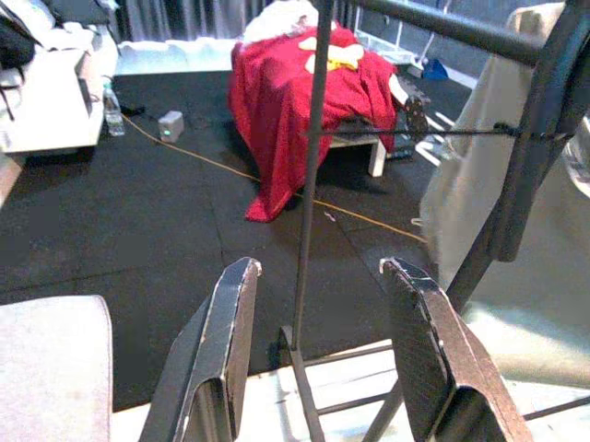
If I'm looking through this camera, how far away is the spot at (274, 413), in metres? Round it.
0.84 metres.

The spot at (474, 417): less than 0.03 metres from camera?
No.

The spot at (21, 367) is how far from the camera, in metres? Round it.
0.56 metres.

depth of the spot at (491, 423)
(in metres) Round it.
0.06 metres.

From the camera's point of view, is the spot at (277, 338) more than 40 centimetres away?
Yes.

